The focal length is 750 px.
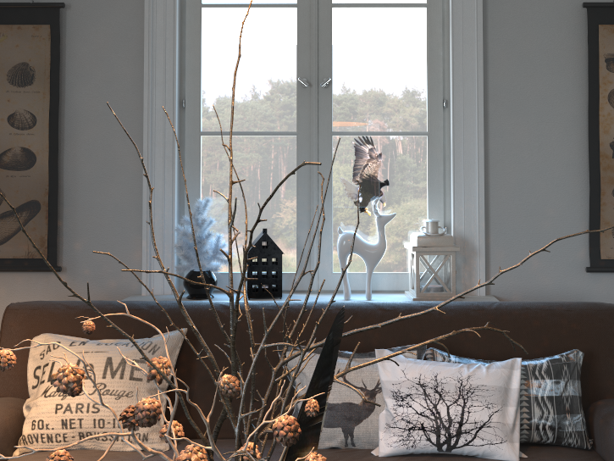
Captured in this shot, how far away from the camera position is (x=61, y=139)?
10.6ft

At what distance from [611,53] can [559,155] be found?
1.52ft

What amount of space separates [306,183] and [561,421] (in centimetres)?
144

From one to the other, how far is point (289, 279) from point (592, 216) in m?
1.30

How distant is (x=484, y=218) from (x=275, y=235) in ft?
2.91

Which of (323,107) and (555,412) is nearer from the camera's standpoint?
(555,412)

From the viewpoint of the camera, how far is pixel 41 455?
237cm

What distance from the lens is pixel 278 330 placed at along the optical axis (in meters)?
2.61

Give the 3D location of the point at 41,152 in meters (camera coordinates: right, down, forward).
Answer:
(-1.12, -0.33, 3.21)

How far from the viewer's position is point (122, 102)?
127 inches

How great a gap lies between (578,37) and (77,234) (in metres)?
2.28

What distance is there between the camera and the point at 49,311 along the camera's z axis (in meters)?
2.68

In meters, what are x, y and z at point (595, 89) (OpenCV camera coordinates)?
(1.19, -0.58, 3.04)

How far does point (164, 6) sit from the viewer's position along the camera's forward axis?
3.16m

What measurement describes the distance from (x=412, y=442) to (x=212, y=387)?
72 cm

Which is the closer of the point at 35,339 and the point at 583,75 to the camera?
the point at 35,339

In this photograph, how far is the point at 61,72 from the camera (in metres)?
3.23

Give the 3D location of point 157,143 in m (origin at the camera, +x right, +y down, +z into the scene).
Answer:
(-0.63, -0.37, 3.20)

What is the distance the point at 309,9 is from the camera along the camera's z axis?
318 cm

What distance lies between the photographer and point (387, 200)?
3.21 m

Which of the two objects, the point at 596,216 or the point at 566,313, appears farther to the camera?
the point at 596,216

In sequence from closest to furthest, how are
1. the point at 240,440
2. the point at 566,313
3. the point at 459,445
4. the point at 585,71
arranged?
the point at 240,440, the point at 459,445, the point at 566,313, the point at 585,71

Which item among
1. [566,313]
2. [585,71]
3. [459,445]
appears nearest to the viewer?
[459,445]
